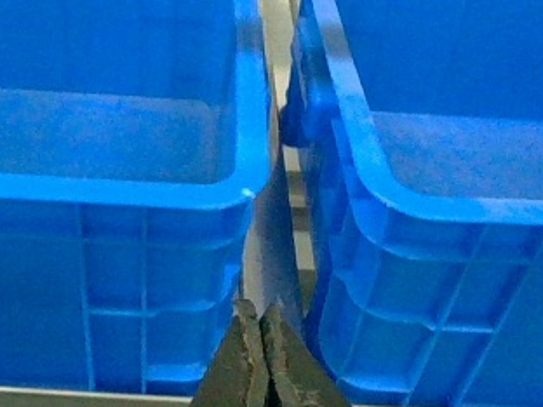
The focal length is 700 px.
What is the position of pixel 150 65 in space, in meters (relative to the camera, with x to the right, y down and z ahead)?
(-0.104, -0.118, 0.589)

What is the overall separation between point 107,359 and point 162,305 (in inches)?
2.01

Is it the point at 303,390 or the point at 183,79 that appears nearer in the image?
the point at 303,390

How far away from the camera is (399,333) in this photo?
36.4 centimetres

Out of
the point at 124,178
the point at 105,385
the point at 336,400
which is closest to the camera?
the point at 336,400

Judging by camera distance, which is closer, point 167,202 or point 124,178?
point 167,202

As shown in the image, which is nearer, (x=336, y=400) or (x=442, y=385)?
(x=336, y=400)

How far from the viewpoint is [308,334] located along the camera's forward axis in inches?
16.70

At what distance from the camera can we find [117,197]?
0.281 m

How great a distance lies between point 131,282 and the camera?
0.323m

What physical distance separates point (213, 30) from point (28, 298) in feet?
1.025

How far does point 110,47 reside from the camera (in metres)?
0.577

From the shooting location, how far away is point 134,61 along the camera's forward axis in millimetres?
586

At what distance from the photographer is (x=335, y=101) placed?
383 millimetres

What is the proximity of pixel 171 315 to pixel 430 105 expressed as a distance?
1.258 ft

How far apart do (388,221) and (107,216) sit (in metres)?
0.121

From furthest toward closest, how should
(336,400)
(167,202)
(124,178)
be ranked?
(124,178)
(167,202)
(336,400)

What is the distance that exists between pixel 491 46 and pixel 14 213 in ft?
1.488

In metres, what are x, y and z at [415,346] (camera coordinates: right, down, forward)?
(0.071, 0.073, 0.370)

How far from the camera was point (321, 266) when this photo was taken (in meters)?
0.416

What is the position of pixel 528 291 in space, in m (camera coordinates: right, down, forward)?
(0.117, 0.040, 0.341)

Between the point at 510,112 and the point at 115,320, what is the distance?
1.477ft

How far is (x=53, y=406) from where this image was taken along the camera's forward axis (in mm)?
374
